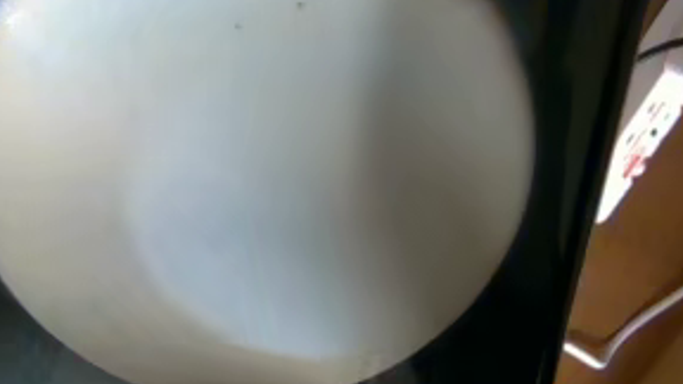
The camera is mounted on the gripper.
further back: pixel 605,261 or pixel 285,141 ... pixel 605,261
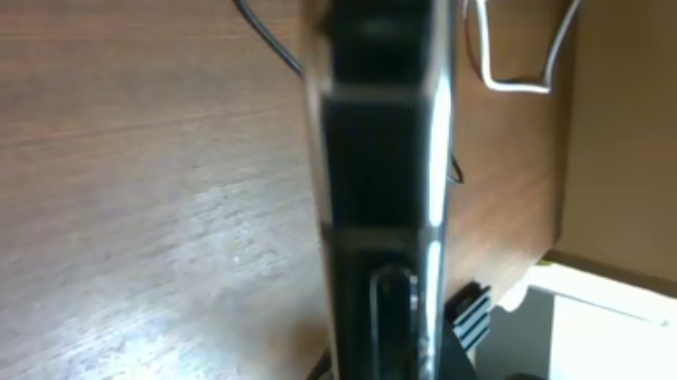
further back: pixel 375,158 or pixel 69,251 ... pixel 69,251
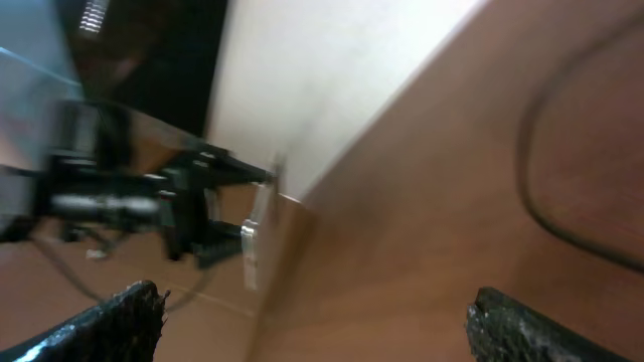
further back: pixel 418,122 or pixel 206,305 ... pixel 206,305
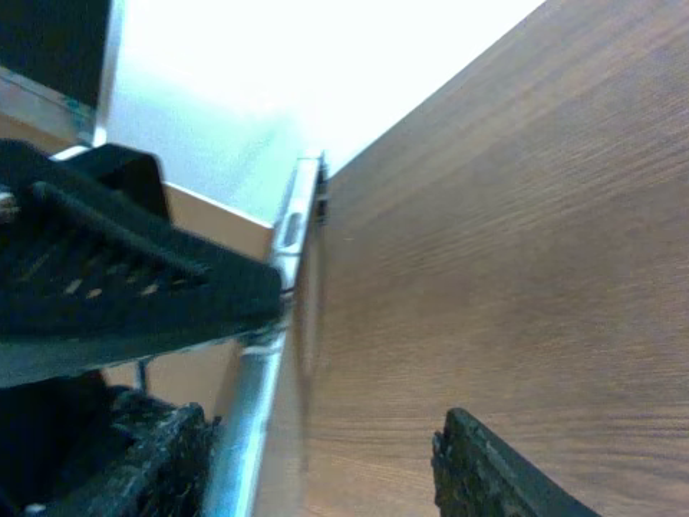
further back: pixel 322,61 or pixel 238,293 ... pixel 322,61
